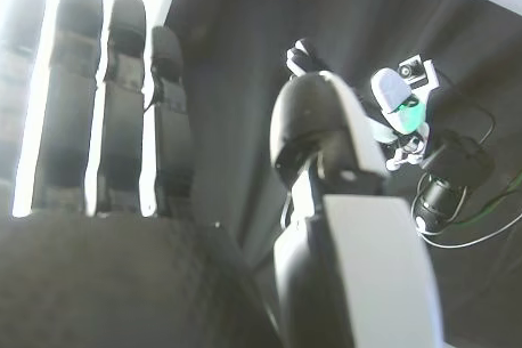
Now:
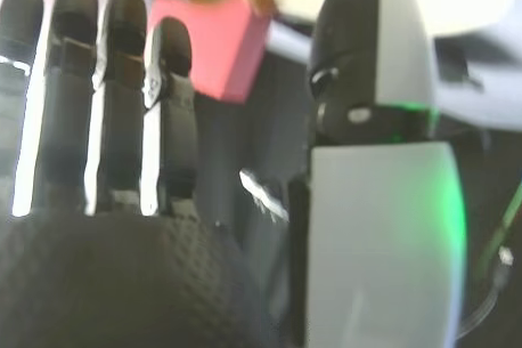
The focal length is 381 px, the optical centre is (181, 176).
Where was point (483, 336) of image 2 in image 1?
[503, 256]
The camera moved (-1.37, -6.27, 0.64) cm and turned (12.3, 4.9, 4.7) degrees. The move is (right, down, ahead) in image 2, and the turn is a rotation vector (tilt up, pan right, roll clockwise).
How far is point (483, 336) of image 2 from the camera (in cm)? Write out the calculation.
Match in image 1: (503, 256)
Lens distortion: too large to triangulate
Estimated depth ~ 90.1 cm
